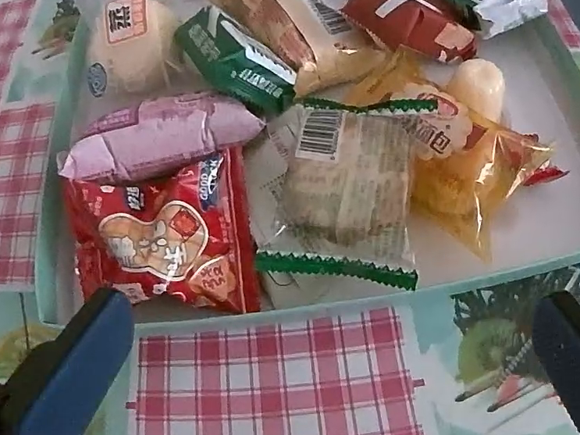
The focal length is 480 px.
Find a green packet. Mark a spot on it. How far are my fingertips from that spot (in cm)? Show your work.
Where the fingertips would meet: at (332, 283), depth: about 12.9 cm
Green packet: at (235, 62), depth: about 20.9 cm
Forward = object depth - fingertip depth = 20.9 - 12.9 = 8.0 cm
Right of the fingertips: about -4.3 cm
Down from the fingertips: about -7.6 cm
Straight-line distance = sqrt(forward^2 + right^2 + down^2) = sqrt(8.0^2 + (-4.3)^2 + (-7.6)^2) = 11.8 cm
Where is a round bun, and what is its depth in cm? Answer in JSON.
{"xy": [129, 42], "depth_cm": 23.8}
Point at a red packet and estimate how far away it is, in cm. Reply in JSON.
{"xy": [165, 233], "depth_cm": 18.2}
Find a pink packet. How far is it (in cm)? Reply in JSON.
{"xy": [165, 132], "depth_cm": 20.3}
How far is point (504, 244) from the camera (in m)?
0.219
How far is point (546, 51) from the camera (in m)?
0.274
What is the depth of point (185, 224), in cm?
19.0
